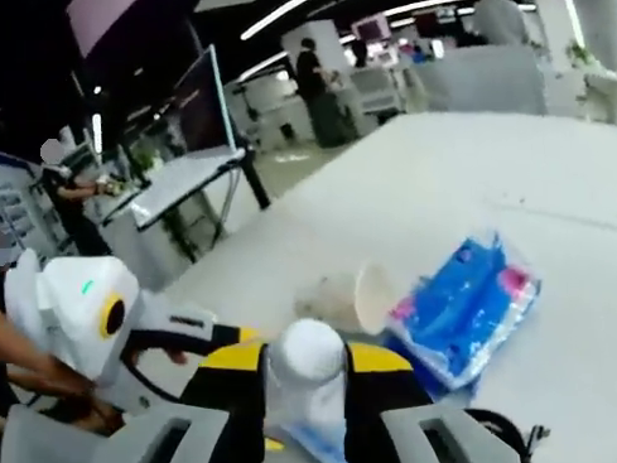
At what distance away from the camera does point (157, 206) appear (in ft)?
1.530

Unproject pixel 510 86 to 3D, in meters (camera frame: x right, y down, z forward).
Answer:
(0.840, -0.590, 0.744)

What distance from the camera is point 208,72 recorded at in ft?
1.513

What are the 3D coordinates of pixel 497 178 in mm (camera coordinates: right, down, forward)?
(345, -94, 391)

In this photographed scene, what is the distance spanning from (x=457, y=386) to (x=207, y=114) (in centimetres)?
64.0

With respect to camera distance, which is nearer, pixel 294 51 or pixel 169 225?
pixel 169 225

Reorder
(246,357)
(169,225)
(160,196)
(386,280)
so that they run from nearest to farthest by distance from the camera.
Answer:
(246,357), (386,280), (160,196), (169,225)

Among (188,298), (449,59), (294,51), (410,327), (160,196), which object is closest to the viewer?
(410,327)

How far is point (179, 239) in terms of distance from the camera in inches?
59.83

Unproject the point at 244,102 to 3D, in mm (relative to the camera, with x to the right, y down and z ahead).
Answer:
(-1267, -2557, 4776)

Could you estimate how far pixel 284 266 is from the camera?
408 millimetres

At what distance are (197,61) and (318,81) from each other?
10.346 ft

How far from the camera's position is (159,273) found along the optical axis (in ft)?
5.386

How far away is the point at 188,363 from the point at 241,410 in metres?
0.297

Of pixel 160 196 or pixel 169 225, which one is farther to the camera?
pixel 169 225

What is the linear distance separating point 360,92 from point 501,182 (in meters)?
2.736

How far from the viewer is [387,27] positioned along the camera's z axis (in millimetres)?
2400

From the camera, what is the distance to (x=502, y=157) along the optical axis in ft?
1.459

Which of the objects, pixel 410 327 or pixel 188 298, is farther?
pixel 188 298

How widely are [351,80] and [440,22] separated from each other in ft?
4.566

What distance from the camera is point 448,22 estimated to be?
203.0 cm

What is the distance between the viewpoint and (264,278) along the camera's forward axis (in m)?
0.399

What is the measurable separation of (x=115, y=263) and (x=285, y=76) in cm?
541.1
